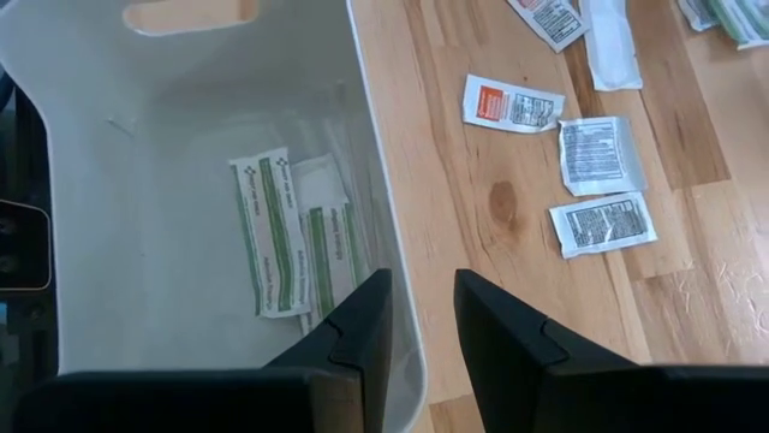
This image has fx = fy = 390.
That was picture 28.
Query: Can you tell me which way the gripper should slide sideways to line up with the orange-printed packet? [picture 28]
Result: Right
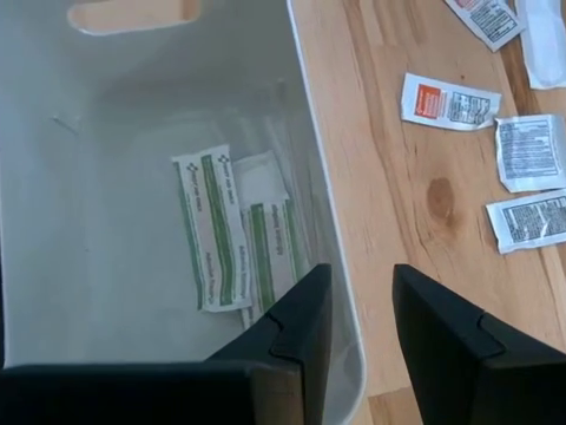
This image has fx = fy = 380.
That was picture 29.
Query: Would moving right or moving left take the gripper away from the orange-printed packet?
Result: Left
